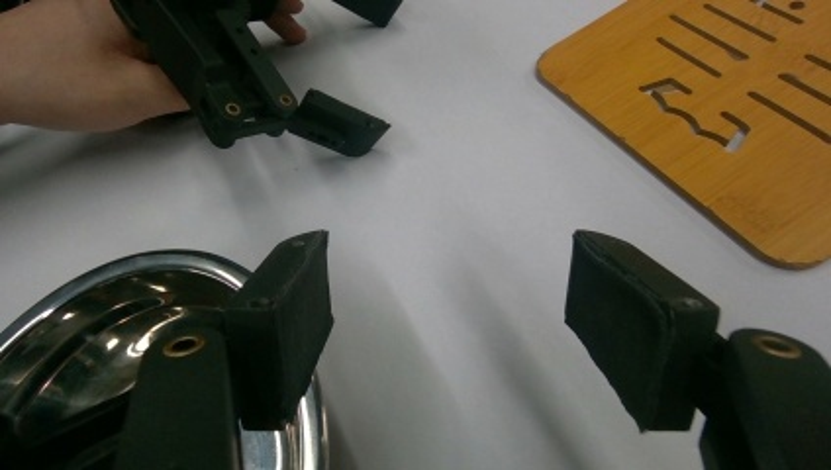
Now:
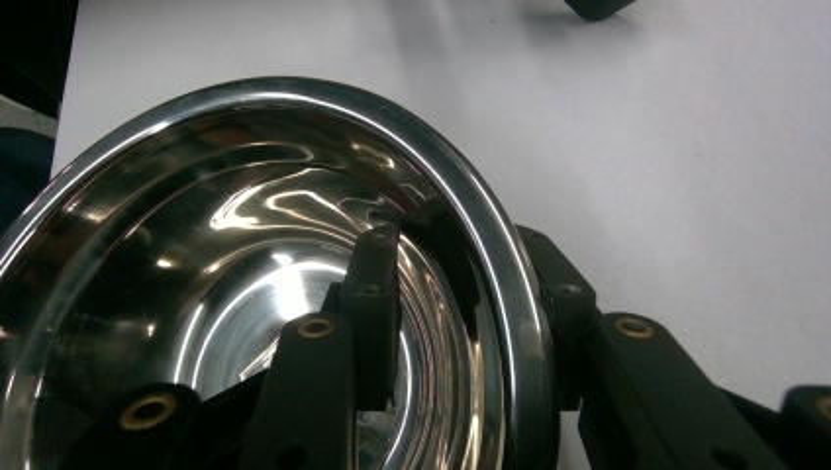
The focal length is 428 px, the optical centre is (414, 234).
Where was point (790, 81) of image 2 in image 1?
[475, 169]
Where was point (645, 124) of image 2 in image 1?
[402, 215]
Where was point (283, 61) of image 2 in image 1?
[148, 230]
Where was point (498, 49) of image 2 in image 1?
[303, 187]
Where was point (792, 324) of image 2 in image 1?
[504, 317]
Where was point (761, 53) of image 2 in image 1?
[458, 156]
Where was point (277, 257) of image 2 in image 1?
hidden
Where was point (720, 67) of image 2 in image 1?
[438, 169]
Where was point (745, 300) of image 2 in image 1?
[478, 311]
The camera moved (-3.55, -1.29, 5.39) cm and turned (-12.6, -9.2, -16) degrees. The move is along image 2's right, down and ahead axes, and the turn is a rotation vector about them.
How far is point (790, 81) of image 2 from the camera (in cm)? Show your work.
In image 1: (475, 169)
Lens distortion: small
Corrected for the turn = (475, 169) rotated by (12.6, 9.2, 16) degrees = (584, 96)
Disparity in x = 584 - 790 = -206 px
Pixels from centre = 584 - 414 = 170 px
Depth = (focal length × move right - pixels from centre × move ahead) / disparity = (428 × (-3.55) - 170 × 5.39) / (-206) = (-1519.4 - 916.3) / (-206) = -2435.7 / (-206) = 11.8 cm
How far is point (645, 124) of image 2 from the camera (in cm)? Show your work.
In image 1: (402, 215)
Lens distortion: small
Corrected for the turn = (402, 215) rotated by (12.6, 9.2, 16) degrees = (491, 126)
Disparity in x = 491 - 645 = -154 px
Pixels from centre = 491 - 414 = 77 px
Depth = (focal length × move right - pixels from centre × move ahead) / disparity = (428 × (-3.55) - 77 × 5.39) / (-154) = (-1519.4 - 415.03) / (-154) = -1934.43 / (-154) = 12.6 cm
